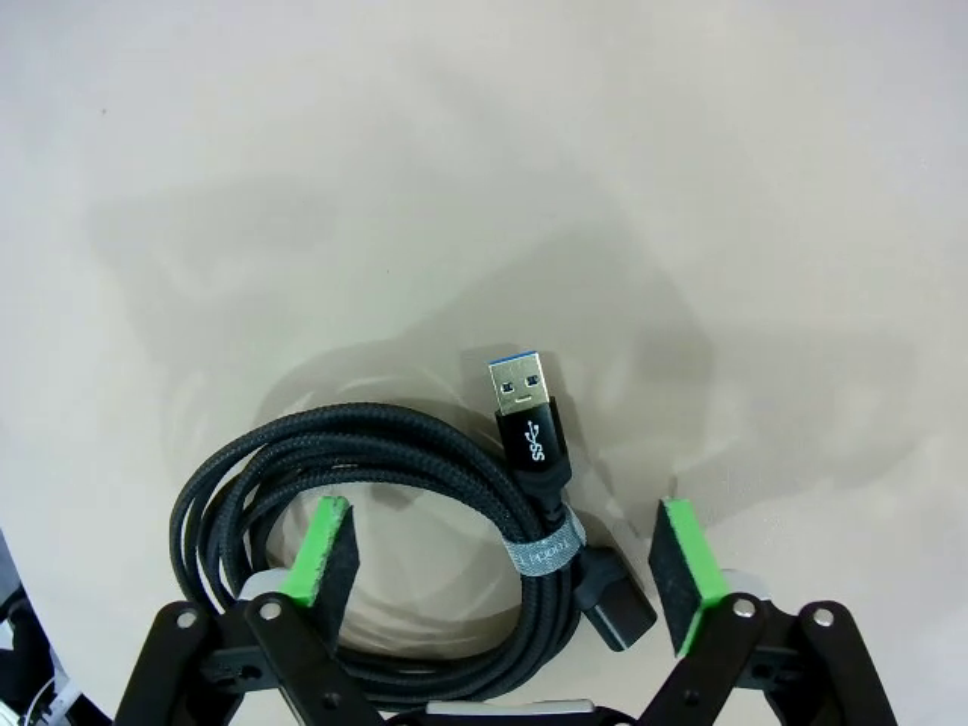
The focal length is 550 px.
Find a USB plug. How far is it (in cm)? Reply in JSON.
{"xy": [522, 390], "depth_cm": 12.7}
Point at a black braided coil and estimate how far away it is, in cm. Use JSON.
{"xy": [380, 456], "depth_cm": 13.4}
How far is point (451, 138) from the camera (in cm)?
12.0
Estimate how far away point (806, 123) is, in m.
0.105
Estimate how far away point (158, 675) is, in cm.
7.3
